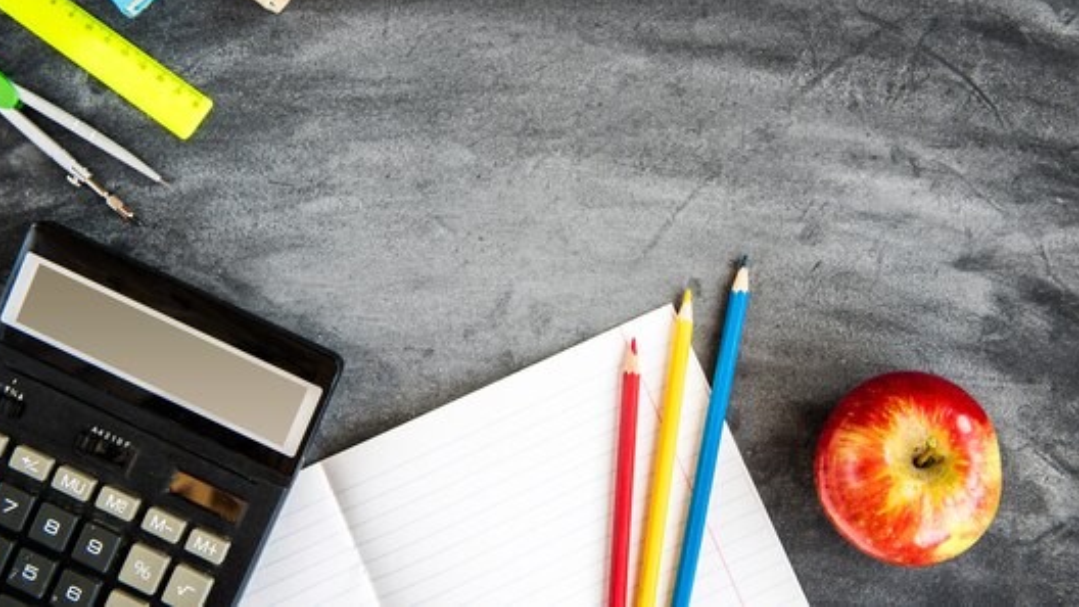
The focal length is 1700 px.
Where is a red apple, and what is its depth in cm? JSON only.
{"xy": [908, 469], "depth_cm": 66.7}
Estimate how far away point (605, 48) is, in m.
0.708
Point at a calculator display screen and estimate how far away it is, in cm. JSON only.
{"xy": [162, 356], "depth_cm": 65.9}
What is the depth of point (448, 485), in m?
0.692
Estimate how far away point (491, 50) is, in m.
0.705
